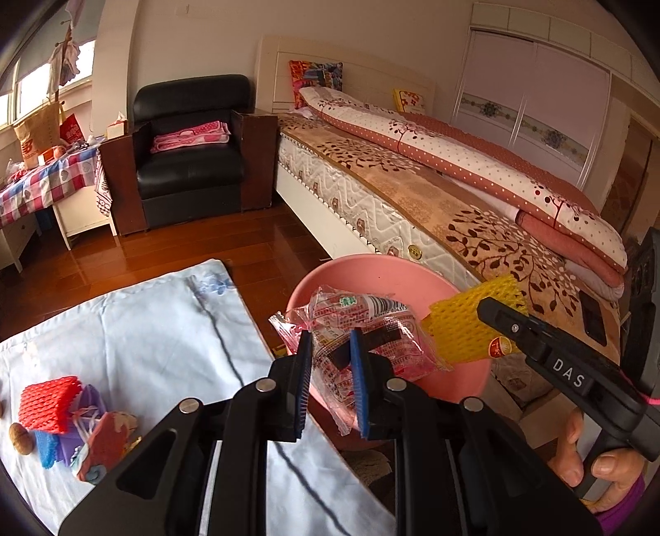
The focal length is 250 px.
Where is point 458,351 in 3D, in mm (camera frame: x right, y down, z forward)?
(97, 60, 169)

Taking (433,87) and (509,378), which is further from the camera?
(433,87)

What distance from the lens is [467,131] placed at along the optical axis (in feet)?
7.63

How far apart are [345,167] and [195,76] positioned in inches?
56.64

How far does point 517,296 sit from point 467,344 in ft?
0.17

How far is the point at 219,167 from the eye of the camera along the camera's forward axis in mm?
1086

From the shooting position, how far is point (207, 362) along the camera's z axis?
211 millimetres

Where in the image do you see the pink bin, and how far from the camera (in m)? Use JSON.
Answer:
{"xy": [465, 384], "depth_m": 0.226}

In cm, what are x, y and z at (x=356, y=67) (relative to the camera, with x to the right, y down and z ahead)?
(19.8, -158.9, 148.6)

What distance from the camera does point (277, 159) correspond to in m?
1.25

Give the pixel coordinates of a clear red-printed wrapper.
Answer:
(406,351)

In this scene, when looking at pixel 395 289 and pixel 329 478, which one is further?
pixel 395 289

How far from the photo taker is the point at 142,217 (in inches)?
39.88

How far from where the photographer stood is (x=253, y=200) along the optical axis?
1305 mm

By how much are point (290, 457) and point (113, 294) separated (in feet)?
0.88

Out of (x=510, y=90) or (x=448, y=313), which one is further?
(x=510, y=90)

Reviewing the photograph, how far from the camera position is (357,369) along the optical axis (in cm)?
9.1

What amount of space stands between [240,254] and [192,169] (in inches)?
19.54

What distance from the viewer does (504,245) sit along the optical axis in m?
0.46
